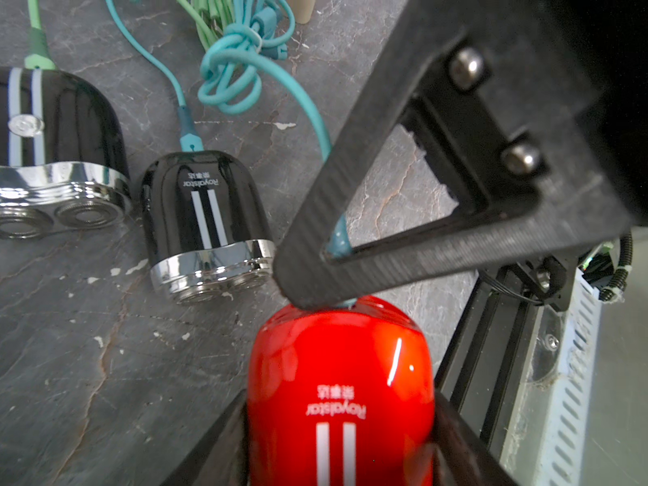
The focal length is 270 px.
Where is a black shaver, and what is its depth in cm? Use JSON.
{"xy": [42, 181], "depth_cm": 10.6}
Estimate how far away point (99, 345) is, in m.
0.123
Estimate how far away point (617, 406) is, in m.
0.239
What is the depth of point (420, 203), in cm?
22.7
